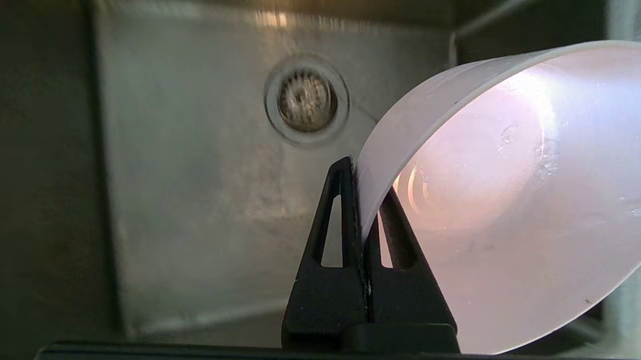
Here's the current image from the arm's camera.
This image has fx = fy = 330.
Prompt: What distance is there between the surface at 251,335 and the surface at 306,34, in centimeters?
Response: 39.0

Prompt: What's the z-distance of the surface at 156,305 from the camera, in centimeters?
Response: 38.1

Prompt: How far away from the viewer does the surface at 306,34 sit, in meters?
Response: 0.421

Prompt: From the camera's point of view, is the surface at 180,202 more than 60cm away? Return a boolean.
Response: False

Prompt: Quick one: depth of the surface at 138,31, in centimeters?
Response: 36.0

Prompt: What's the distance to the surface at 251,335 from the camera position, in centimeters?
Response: 40.4

